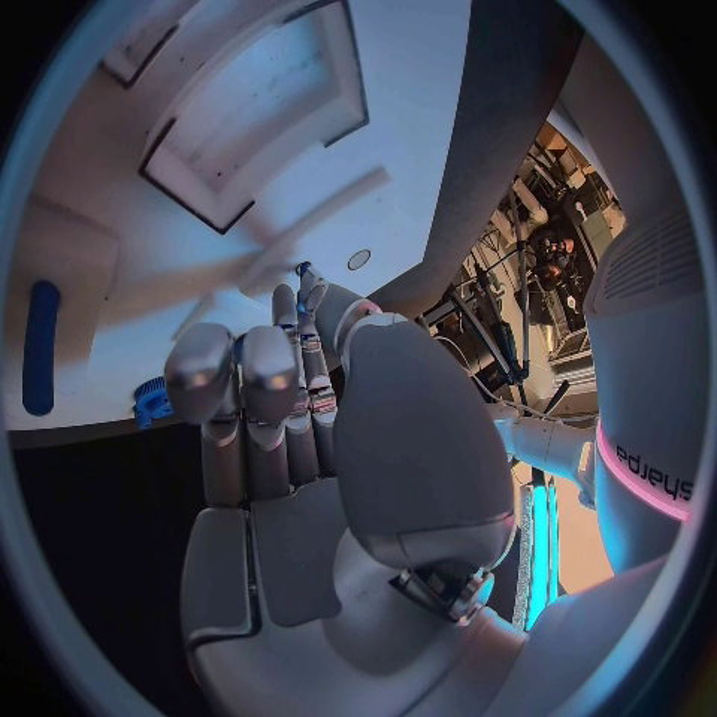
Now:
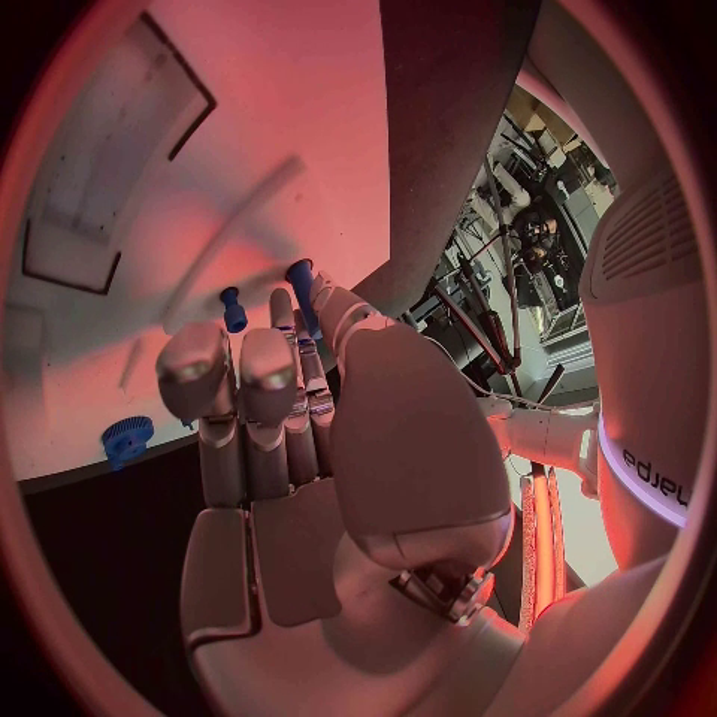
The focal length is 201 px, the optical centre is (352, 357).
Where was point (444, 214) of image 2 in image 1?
[472, 227]
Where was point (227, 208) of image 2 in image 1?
[325, 196]
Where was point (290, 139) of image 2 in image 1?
[381, 155]
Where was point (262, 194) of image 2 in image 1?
[352, 192]
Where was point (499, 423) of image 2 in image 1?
[506, 428]
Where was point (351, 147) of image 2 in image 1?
[418, 168]
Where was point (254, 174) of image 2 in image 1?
[351, 174]
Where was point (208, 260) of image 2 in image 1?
[296, 235]
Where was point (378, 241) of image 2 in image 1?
[418, 245]
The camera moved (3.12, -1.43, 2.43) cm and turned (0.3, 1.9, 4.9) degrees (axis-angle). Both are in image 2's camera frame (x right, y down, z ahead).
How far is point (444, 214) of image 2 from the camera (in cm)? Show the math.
In image 1: (472, 227)
Lens distortion: too large to triangulate
Depth: about 21.0 cm
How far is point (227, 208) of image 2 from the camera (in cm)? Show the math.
In image 1: (325, 196)
Lens distortion: too large to triangulate
Depth: about 6.9 cm
